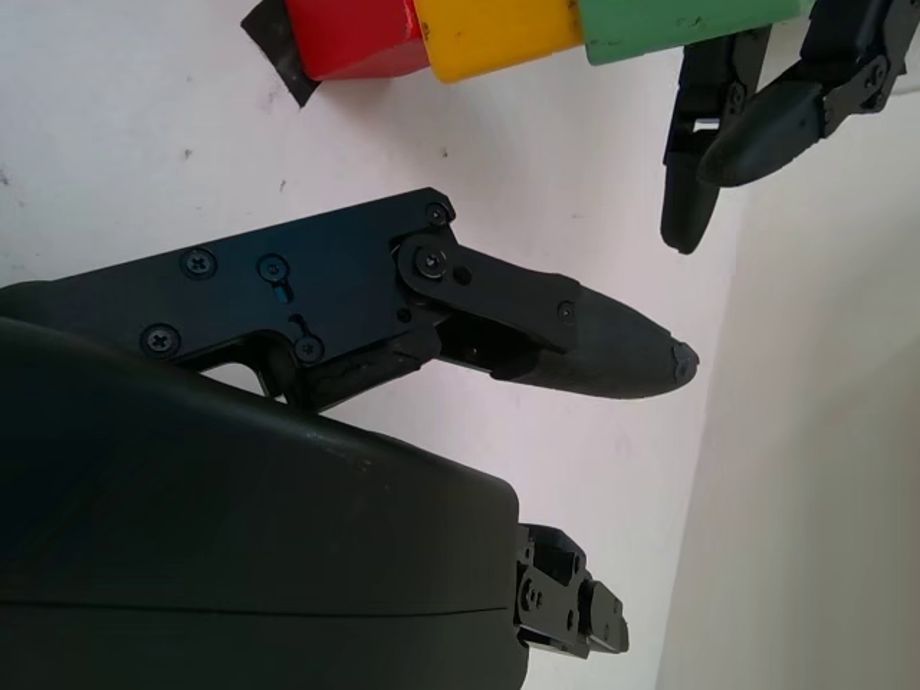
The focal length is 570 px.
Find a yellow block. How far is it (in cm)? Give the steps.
Pixel: (475, 36)
Edges: (426, 41), (582, 41)
Size in pixels = 582 − 426 = 156 px
Physical size ≈ 4.6 cm
Depth = focal length × physical size ÷ size in pixels = 570 × 4.6 ÷ 156 = 16.8 cm
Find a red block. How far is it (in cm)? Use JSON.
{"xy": [350, 39], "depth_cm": 17.6}
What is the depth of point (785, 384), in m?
0.784
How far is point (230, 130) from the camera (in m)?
0.170
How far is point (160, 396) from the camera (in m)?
0.056
